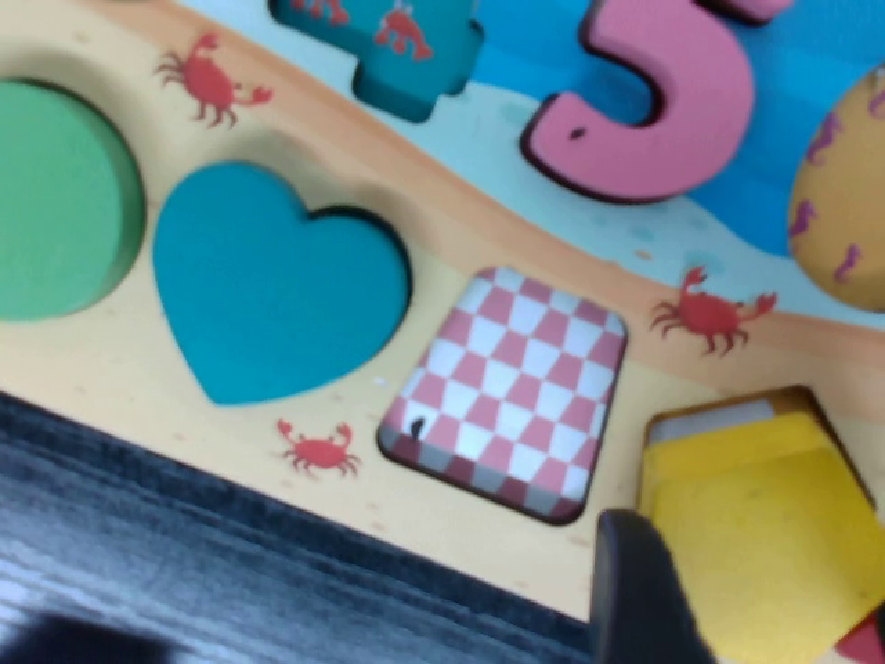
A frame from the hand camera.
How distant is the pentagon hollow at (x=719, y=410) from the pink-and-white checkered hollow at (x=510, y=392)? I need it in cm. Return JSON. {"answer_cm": 2.5}
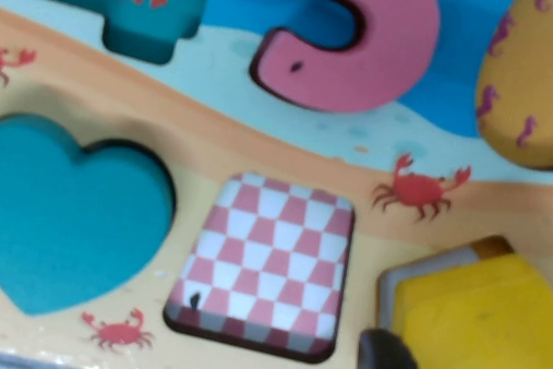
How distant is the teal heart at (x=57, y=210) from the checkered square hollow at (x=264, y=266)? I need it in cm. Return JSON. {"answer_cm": 3.3}
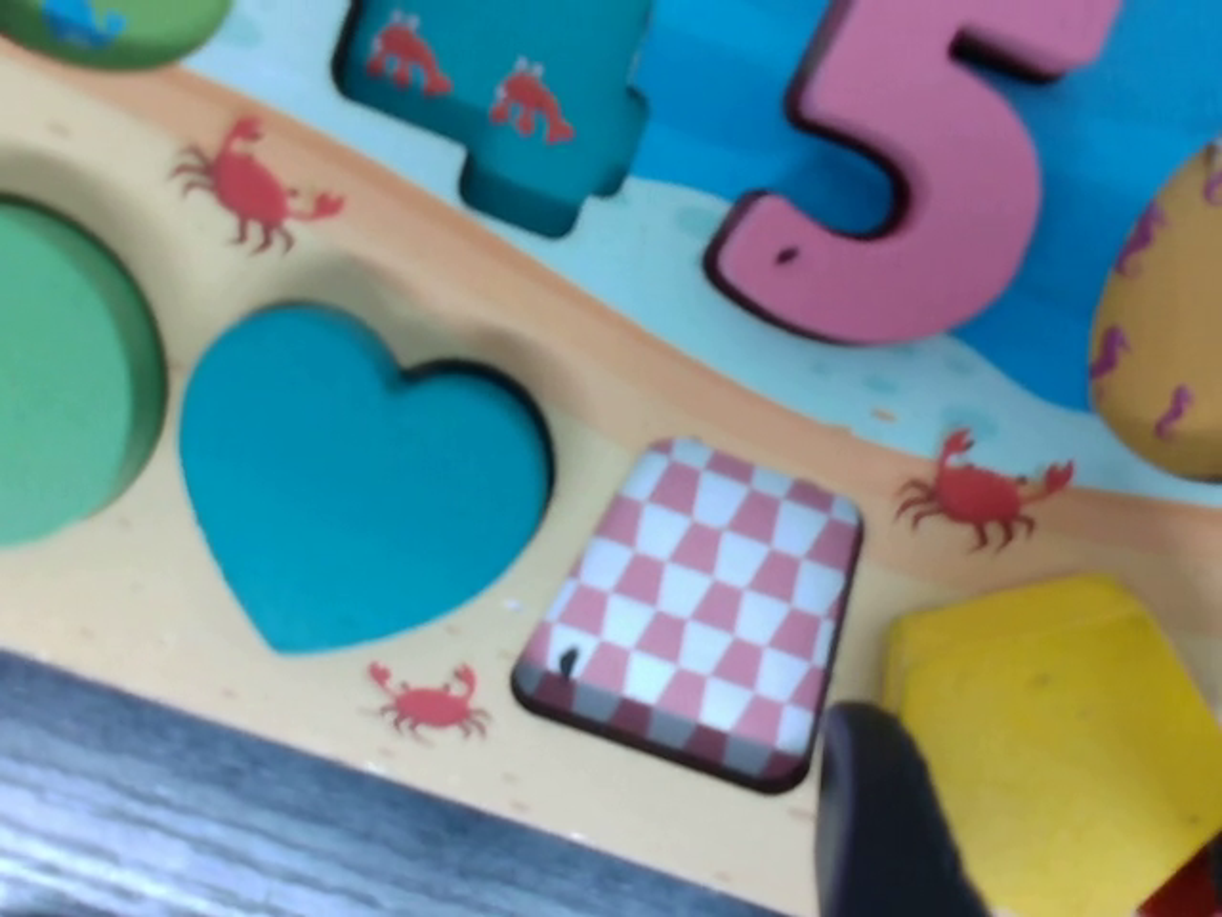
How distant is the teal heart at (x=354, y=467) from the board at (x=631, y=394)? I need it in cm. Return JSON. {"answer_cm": 2.3}
